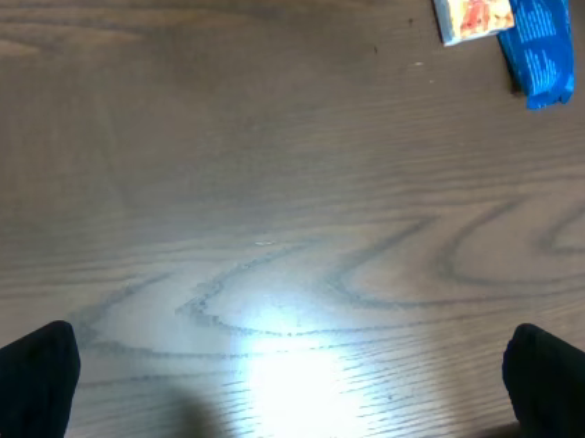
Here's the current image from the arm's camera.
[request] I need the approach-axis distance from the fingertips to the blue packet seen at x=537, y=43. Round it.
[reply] roughly 0.30 metres
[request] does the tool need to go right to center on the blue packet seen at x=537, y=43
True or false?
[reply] true
